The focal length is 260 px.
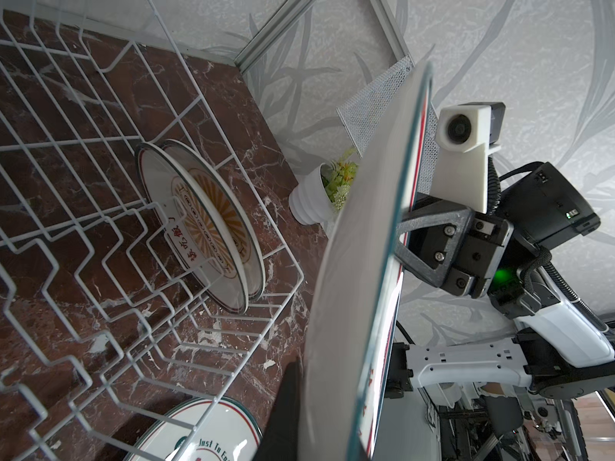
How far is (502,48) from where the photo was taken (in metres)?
0.55

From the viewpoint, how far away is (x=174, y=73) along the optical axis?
502 millimetres

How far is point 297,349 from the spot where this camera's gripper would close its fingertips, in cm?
44.1

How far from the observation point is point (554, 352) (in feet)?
1.36

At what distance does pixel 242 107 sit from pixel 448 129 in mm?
560

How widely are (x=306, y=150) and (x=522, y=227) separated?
2.039 feet

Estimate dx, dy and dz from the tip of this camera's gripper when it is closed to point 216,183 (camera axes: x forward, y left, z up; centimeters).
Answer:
(14.1, 8.3, 9.0)

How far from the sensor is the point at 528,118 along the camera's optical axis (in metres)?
0.57

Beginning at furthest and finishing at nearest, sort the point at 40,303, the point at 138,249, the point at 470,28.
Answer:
the point at 470,28 > the point at 138,249 > the point at 40,303

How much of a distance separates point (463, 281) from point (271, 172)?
520 mm

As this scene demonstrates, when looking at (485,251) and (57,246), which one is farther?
(57,246)

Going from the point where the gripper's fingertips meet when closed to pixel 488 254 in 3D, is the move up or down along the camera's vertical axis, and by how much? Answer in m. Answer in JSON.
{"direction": "up", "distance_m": 0.032}

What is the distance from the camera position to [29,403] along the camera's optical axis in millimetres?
223

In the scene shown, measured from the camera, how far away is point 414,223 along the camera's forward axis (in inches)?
7.53

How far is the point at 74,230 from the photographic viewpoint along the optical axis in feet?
0.95

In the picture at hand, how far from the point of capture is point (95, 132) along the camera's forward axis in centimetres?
34.6

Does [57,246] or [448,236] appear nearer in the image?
[448,236]

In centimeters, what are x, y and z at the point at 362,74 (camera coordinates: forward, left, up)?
(66.3, -14.2, 37.5)

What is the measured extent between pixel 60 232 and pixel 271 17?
2.185 feet

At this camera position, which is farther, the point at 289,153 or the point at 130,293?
the point at 289,153

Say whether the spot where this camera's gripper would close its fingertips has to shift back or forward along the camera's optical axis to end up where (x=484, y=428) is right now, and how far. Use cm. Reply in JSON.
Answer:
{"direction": "back", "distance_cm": 3.1}

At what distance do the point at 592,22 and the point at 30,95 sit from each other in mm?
922

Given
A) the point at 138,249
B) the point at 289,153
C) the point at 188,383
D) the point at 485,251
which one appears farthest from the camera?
the point at 289,153

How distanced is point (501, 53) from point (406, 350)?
2.063 feet

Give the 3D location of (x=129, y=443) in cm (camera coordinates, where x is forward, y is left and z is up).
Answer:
(6.2, 4.2, -4.7)

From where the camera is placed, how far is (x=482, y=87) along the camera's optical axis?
1.918ft

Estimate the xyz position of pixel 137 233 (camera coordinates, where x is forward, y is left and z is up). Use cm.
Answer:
(34.2, 22.1, -0.4)
